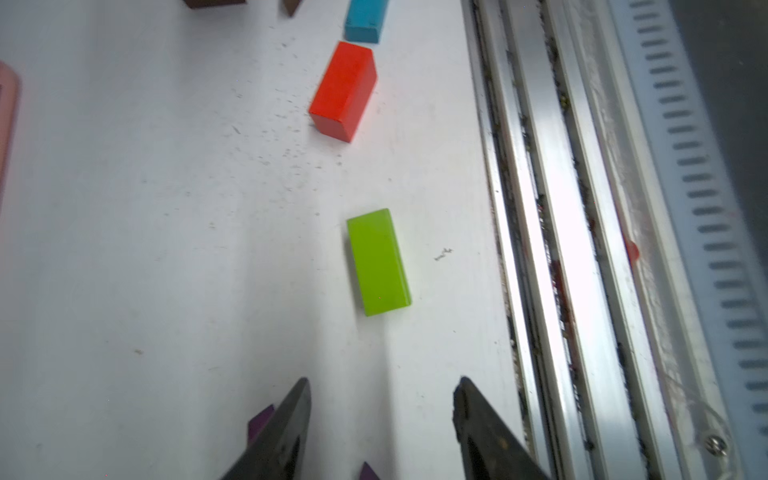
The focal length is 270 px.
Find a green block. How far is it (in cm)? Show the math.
Pixel: (382, 281)
Edge pixels: (365, 214), (389, 310)
Size in pixels = sqrt((389 - 365)^2 + (310 - 214)^2) = 99 px
Real size ≈ 6.0 cm
Depth = focal length * real size / size in pixels = 270 * 6.0 / 99 = 16.4 cm
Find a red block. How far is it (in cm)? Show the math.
Pixel: (345, 89)
Edge pixels: (322, 81), (368, 100)
Size in pixels = sqrt((368 - 322)^2 + (100 - 81)^2) = 50 px
Real size ≈ 3.7 cm
Depth = focal length * real size / size in pixels = 270 * 3.7 / 50 = 20.0 cm
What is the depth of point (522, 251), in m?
0.20
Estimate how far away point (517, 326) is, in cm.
18.7
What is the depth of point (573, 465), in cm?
16.5
